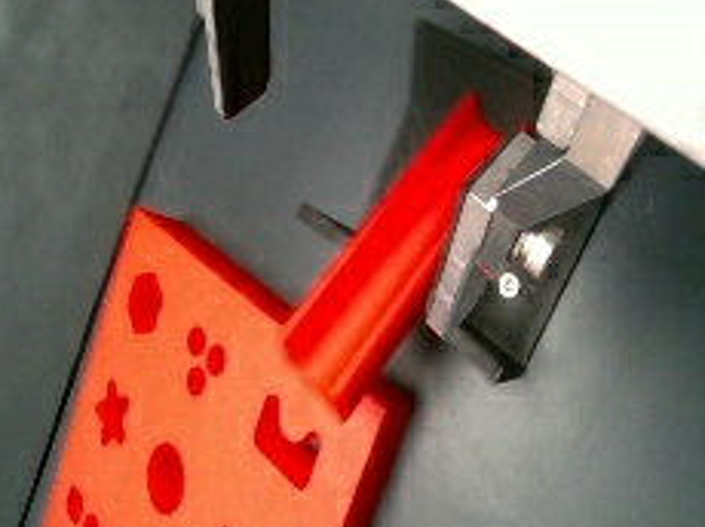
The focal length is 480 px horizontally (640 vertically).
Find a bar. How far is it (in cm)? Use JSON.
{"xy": [387, 261], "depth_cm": 23.7}
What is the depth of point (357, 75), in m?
0.334
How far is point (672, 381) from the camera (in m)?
0.230
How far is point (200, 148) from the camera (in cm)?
40.6
